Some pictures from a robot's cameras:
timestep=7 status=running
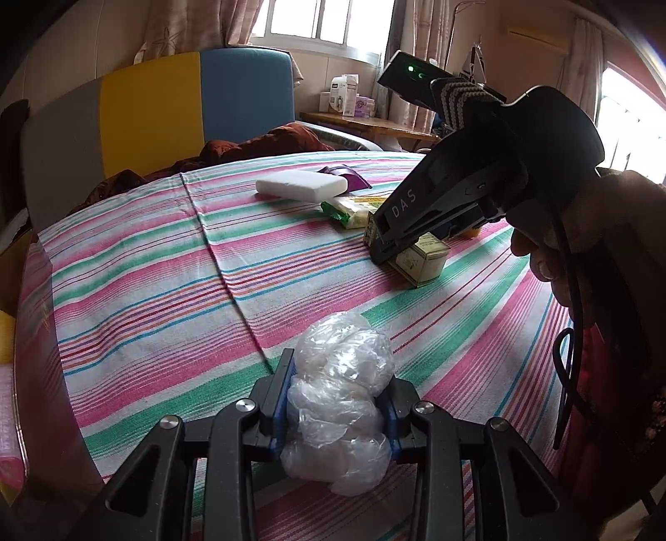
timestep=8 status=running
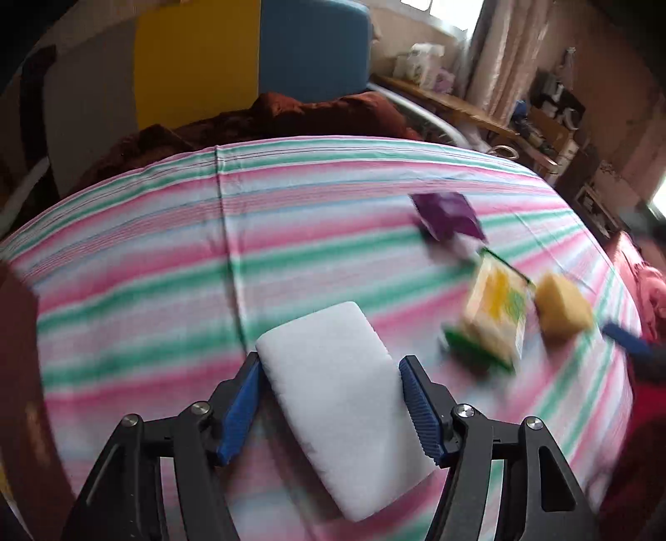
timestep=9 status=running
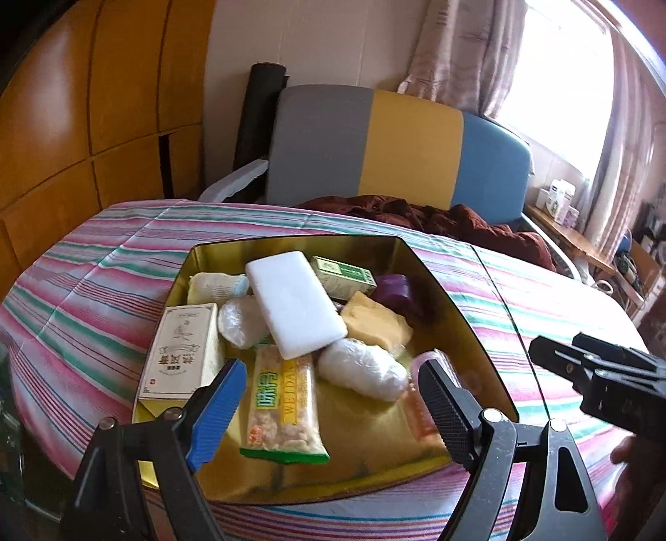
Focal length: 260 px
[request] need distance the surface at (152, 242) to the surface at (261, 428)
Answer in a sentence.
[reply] The vector from the surface at (152, 242) to the surface at (261, 428) has a length of 16 inches.
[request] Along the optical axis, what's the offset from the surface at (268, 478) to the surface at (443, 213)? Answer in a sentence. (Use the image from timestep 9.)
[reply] The surface at (443, 213) is farther from the camera than the surface at (268, 478) by 27 inches.
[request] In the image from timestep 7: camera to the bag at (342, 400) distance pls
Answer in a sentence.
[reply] Looking through the camera, the bag at (342, 400) is about 3 inches away.
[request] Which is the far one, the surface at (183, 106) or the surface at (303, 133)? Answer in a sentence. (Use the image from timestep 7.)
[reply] Of the surface at (183, 106) and the surface at (303, 133), the camera is farther from the surface at (183, 106).
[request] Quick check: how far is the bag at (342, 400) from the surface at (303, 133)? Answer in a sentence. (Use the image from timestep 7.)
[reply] The estimated distance from the surface at (303, 133) to the bag at (342, 400) is 22 inches.
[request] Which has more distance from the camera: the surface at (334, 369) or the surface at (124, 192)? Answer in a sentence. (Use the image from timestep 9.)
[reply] Of the surface at (124, 192) and the surface at (334, 369), the one farther from the camera is the surface at (124, 192).
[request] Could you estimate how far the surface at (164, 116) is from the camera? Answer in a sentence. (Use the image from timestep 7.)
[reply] The distance from the camera to the surface at (164, 116) is 22 inches.
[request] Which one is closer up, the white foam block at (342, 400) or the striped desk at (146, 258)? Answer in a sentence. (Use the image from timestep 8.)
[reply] In the comparison between the white foam block at (342, 400) and the striped desk at (146, 258), the closer to the camera is the white foam block.
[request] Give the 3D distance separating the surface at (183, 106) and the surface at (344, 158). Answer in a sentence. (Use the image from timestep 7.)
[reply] The straight-line distance between the surface at (183, 106) and the surface at (344, 158) is 26 inches.
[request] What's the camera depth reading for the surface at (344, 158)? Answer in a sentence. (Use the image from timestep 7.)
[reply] The surface at (344, 158) lies at roughly 18 inches from the camera.
